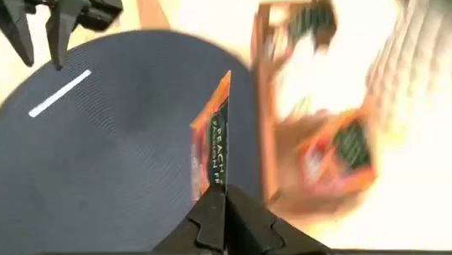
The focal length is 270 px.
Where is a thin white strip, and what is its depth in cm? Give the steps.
Position in the image: (49, 101)
Edge pixels: (30, 115), (90, 70)
Span in pixels = √((90 − 30)² + (115 − 70)²) = 75 px
True span ≈ 9.8 cm
Distance = focal length × true span ÷ span in pixels = 270 × 9.8 ÷ 75 = 35.3 cm
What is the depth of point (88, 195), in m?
0.295
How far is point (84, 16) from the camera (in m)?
0.329
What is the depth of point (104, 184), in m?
0.298
